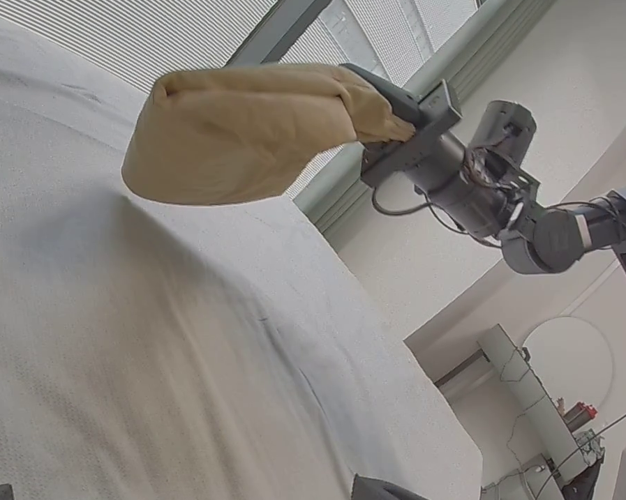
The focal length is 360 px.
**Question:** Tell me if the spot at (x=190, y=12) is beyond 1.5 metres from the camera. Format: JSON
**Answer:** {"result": false}

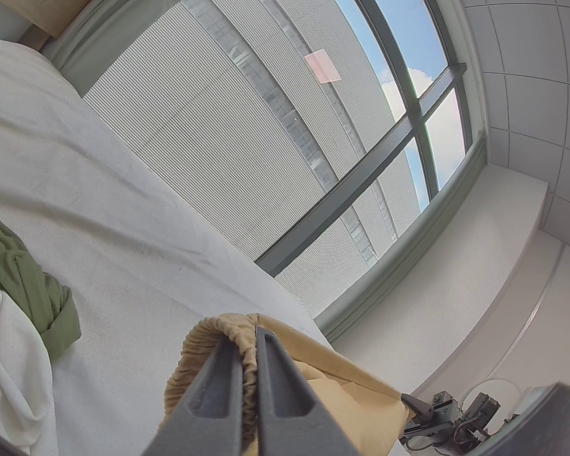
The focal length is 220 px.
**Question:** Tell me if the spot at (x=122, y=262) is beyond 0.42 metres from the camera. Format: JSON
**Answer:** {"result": false}

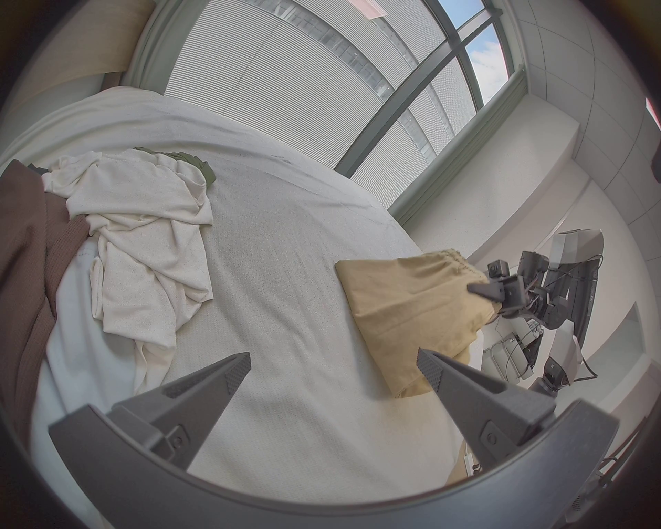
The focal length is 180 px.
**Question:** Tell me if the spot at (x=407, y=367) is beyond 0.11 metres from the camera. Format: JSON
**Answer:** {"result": true}

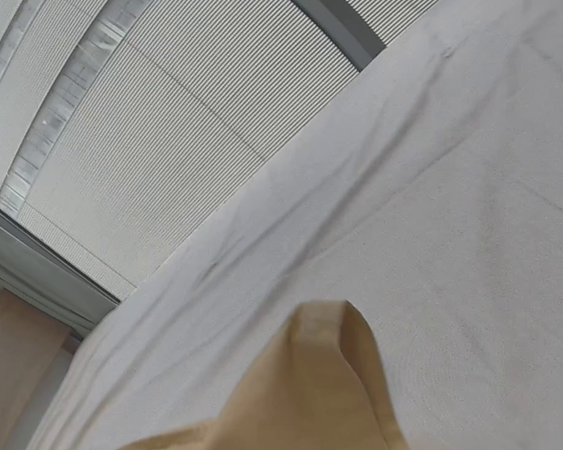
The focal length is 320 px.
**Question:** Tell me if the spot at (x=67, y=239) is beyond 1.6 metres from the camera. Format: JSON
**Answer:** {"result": false}

